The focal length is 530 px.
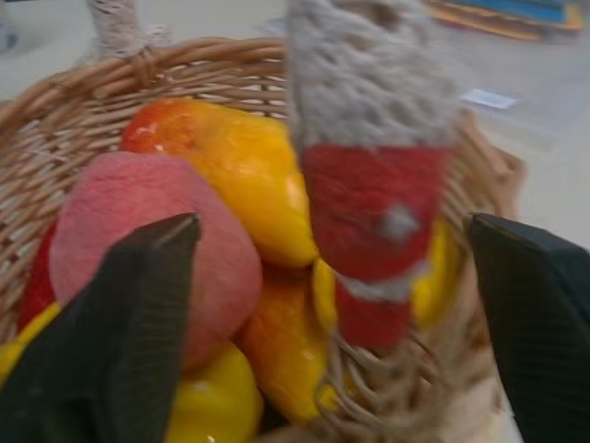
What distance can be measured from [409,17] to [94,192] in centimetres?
11.4

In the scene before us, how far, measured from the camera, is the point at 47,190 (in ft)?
0.704

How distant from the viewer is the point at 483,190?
190 mm

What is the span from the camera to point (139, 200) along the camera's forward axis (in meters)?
0.149

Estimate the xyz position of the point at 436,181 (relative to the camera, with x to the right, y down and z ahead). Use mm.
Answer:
(19, -5, 70)

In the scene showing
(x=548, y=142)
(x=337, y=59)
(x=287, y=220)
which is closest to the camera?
(x=337, y=59)

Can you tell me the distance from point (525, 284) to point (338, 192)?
32mm

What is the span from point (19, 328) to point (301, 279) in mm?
103

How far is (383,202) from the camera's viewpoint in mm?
68

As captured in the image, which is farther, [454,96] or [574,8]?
[574,8]

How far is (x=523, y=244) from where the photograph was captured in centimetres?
7.9

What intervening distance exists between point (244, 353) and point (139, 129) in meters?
0.098

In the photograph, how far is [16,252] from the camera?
0.683ft

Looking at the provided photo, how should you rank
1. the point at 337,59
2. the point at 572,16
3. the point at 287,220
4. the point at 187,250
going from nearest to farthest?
the point at 337,59
the point at 187,250
the point at 287,220
the point at 572,16

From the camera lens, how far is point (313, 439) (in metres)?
0.100

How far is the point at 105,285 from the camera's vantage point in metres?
0.072

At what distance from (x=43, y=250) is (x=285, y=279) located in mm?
93

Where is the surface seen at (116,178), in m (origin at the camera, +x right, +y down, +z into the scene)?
(-0.052, -0.013, 0.152)

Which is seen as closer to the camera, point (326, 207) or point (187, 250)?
point (326, 207)

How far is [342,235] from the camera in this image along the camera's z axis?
0.073m

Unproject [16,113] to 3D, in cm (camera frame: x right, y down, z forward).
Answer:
(-10.5, -4.1, 19.6)
